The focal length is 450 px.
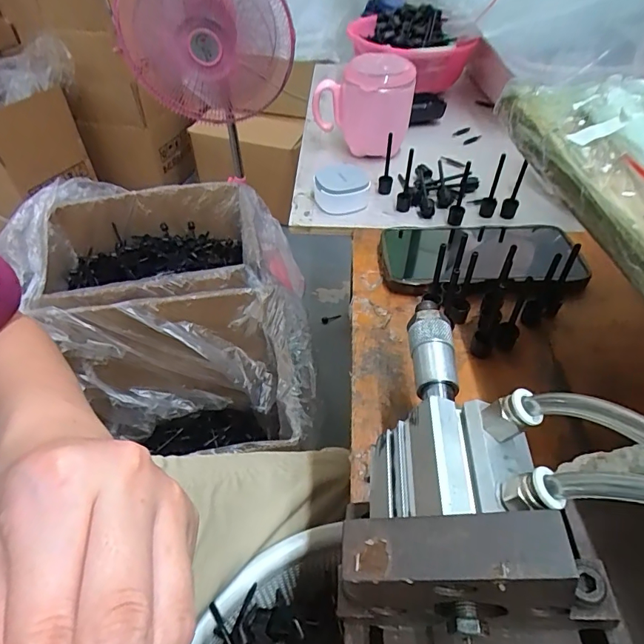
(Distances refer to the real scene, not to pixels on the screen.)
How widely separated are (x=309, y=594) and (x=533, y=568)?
1.200 ft

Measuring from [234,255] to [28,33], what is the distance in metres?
1.127

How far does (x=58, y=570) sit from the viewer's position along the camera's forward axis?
0.115 meters

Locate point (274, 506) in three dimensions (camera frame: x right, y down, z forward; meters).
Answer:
(-0.044, 0.173, 0.420)

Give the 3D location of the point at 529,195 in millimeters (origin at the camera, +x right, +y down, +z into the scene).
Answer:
(215, -131, 465)

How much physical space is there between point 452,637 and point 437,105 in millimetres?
574

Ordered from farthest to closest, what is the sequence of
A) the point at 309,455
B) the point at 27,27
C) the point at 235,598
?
the point at 27,27, the point at 309,455, the point at 235,598

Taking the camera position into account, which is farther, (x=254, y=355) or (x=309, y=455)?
(x=254, y=355)

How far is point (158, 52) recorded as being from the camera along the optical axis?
0.926 m

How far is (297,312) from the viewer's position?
0.717m

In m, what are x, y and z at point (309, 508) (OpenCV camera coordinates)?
(-0.012, 0.180, 0.433)

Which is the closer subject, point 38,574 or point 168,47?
point 38,574

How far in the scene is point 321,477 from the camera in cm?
45.6

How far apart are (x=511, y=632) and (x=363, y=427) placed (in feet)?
0.428

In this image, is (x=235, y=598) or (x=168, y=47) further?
(x=168, y=47)

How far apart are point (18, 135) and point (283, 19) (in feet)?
4.128

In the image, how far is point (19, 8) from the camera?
143.2 centimetres

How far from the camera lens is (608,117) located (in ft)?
0.783

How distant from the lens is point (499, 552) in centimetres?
13.7

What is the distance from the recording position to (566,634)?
17.3 centimetres

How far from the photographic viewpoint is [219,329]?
803 mm

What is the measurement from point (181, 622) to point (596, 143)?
0.273 meters

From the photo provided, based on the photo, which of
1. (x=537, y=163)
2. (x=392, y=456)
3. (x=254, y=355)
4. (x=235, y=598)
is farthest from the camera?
(x=254, y=355)
